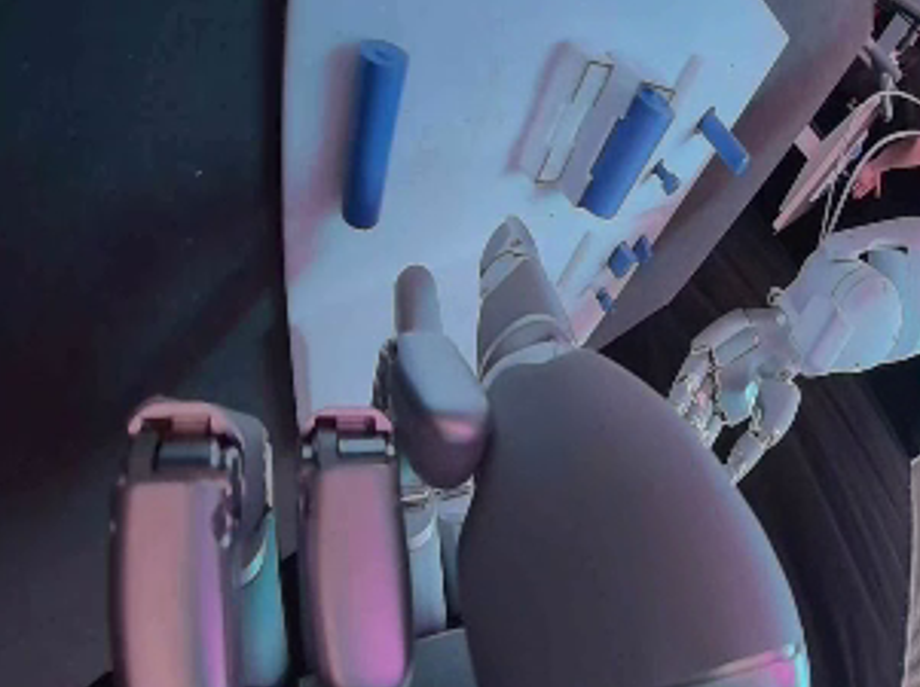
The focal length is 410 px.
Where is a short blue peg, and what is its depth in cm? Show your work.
Pixel: (371, 129)
Edges: (358, 227), (385, 40)
Size in the image = √((385 − 358)² + (227 − 40)²) = 189 px
Actual size ≈ 4.9 cm
Distance = focal length × actual size ÷ size in the image = 410 × 4.9 ÷ 189 = 10.6 cm
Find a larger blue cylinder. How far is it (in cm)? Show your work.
Pixel: (628, 151)
Edges: (589, 212), (663, 89)
Size in the image = √((663 − 589)² + (212 − 89)²) = 144 px
Actual size ≈ 6.4 cm
Distance = focal length × actual size ÷ size in the image = 410 × 6.4 ÷ 144 = 18.2 cm
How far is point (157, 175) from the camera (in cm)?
8.4
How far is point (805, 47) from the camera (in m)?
0.30
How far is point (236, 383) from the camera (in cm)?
16.0
